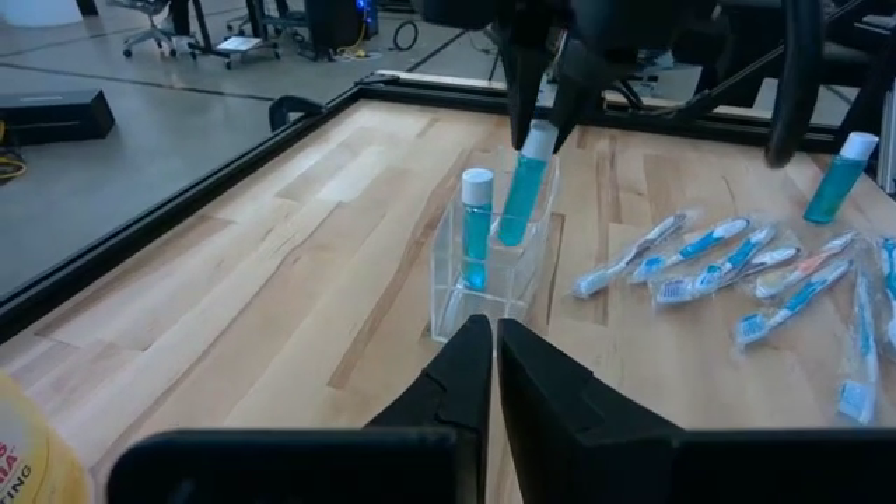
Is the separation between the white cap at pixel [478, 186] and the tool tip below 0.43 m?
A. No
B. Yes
B
